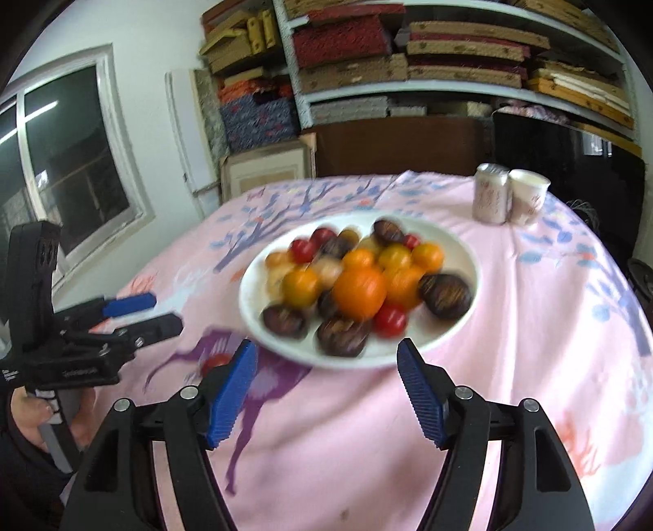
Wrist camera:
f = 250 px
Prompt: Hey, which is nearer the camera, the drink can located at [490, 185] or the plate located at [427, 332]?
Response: In this photo, of the drink can located at [490, 185] and the plate located at [427, 332], the one closer to the camera is the plate.

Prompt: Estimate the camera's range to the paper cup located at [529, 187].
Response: The distance between the camera and the paper cup located at [529, 187] comes out to 273 millimeters.

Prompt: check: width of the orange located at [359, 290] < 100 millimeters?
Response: Yes

